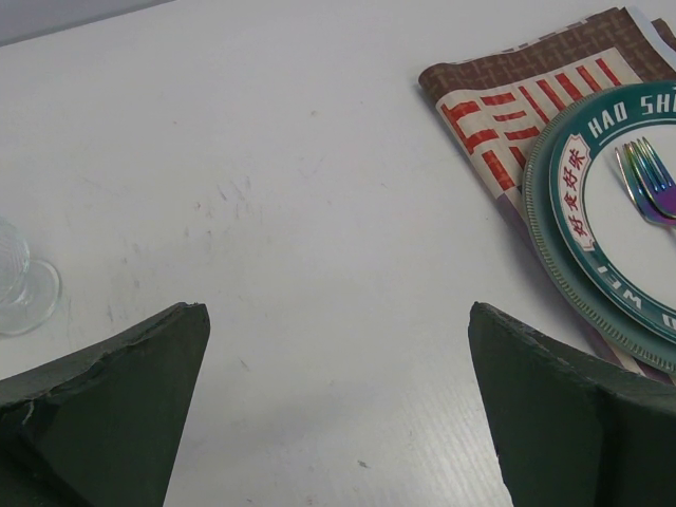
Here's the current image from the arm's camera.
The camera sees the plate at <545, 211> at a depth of 28.2cm.
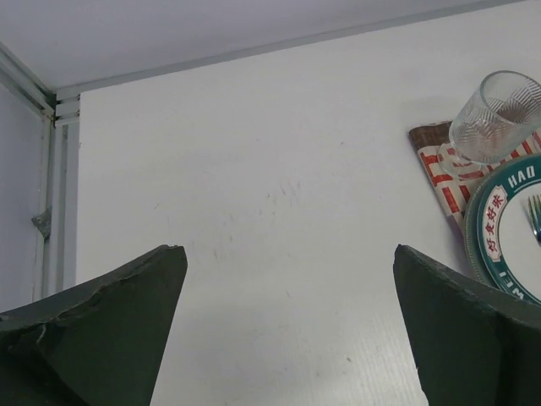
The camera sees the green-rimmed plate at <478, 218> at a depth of 37.4cm.
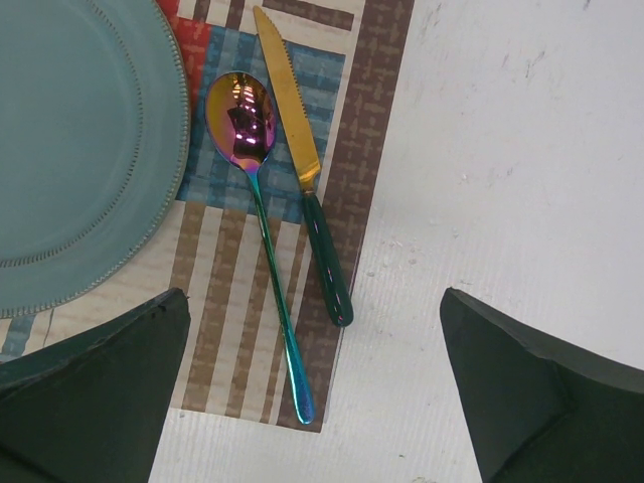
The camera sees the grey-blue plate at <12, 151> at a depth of 24.6cm.
